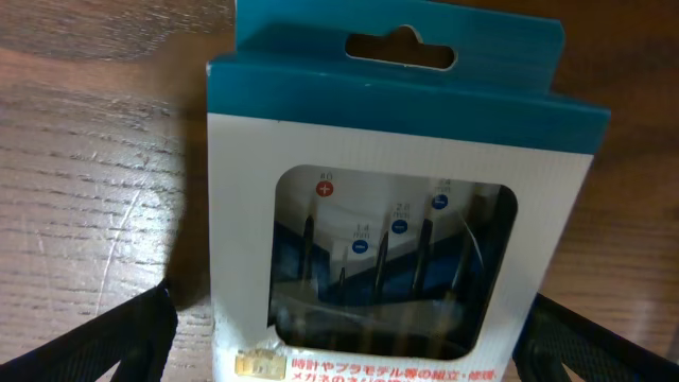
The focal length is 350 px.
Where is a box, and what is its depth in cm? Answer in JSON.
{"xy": [458, 141], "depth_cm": 6.4}
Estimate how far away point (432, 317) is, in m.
0.084
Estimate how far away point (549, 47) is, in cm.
7.8
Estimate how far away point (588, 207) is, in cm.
9.8
